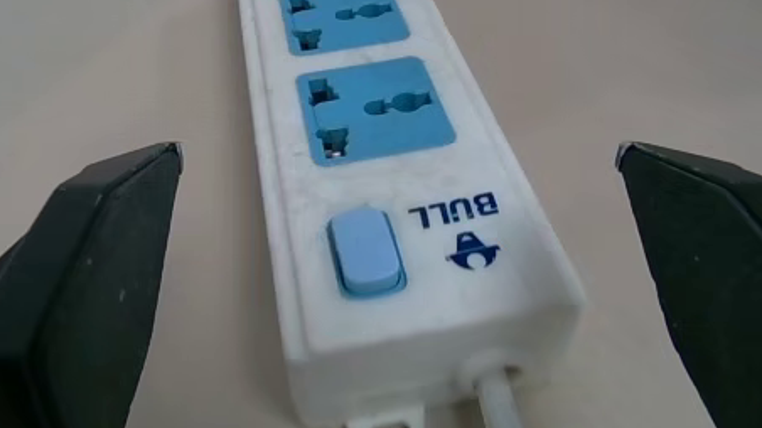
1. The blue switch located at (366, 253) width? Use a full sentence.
The width across the blue switch located at (366, 253) works out to 0.012 m.
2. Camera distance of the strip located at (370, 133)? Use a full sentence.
The range from the camera to the strip located at (370, 133) is 0.148 m.
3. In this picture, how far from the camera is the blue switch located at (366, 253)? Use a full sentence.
The blue switch located at (366, 253) is at a depth of 0.120 m.
